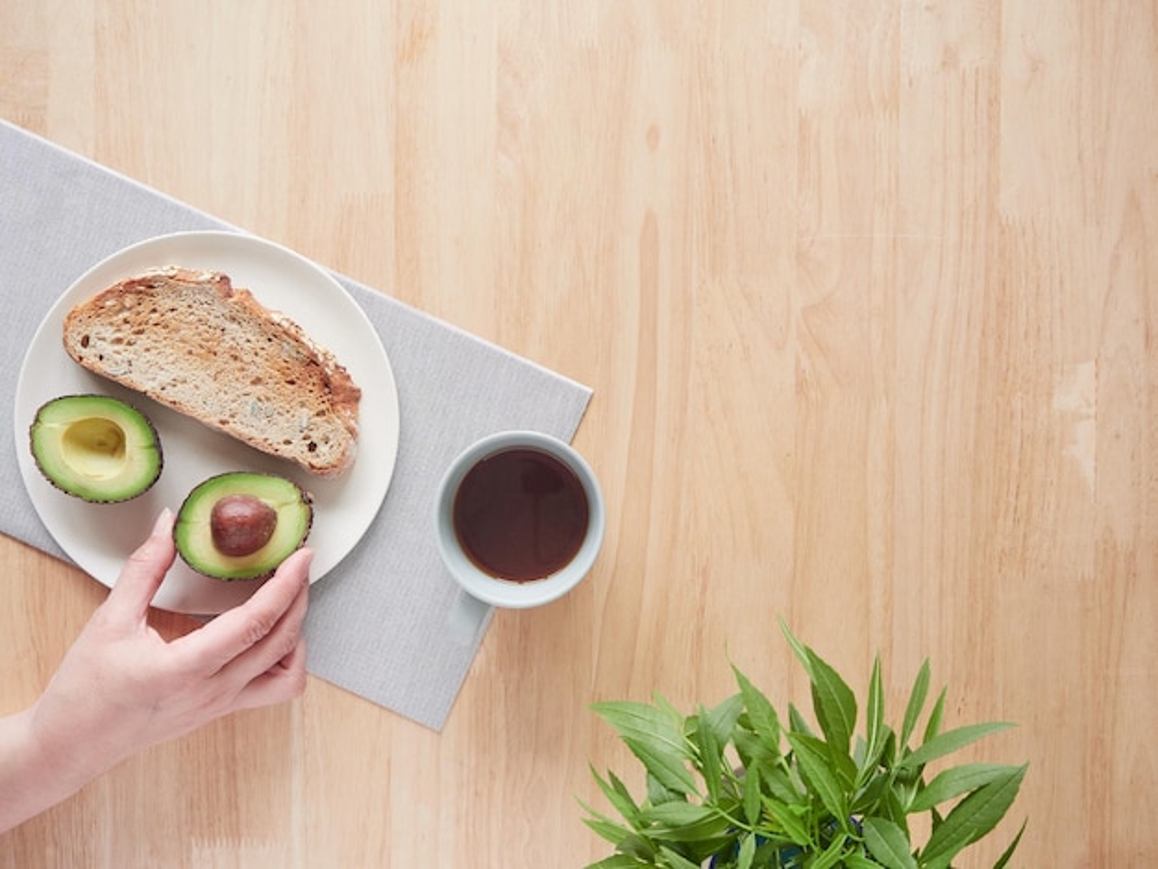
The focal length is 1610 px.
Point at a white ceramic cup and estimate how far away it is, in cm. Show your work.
Pixel: (480, 575)
Edges: (511, 607), (522, 431)
Size in the image = sqrt((522 - 511)**2 + (607 - 431)**2) = 176 px
Physical size ~ 9.3 cm
Distance = focal length * physical size / size in the image = 1610 * 9.3 / 176 = 85.1 cm
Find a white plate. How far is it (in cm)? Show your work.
Pixel: (200, 440)
Edges: (37, 511), (374, 333)
Size in the image = sqrt((374 - 37)**2 + (511 - 333)**2) = 381 px
Physical size ~ 20.9 cm
Distance = focal length * physical size / size in the image = 1610 * 20.9 / 381 = 88.3 cm
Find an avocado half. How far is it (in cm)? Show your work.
Pixel: (243, 524)
Edges: (176, 542), (311, 505)
Size in the image = sqrt((311 - 176)**2 + (542 - 505)**2) = 140 px
Physical size ~ 7.4 cm
Distance = focal length * physical size / size in the image = 1610 * 7.4 / 140 = 85.1 cm
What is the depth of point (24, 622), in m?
0.905
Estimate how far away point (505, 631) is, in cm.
90.7
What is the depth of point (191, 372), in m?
0.879
